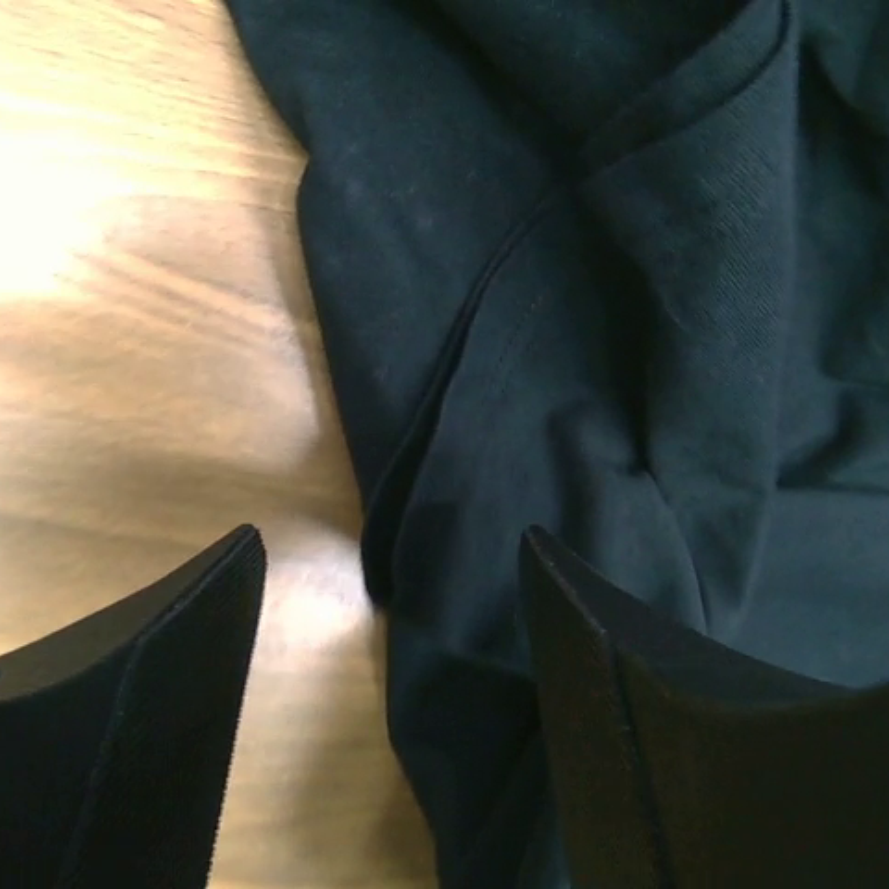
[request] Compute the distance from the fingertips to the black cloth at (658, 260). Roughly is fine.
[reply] approximately 77 mm
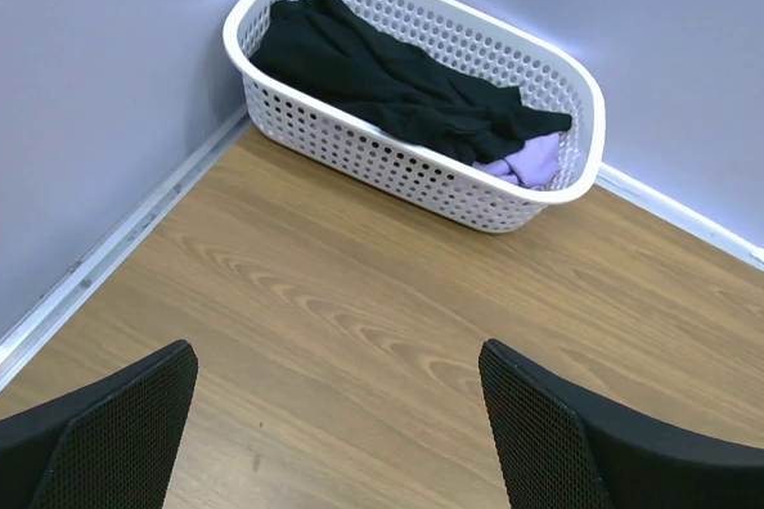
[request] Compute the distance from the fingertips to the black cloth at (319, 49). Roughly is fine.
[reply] approximately 368 mm
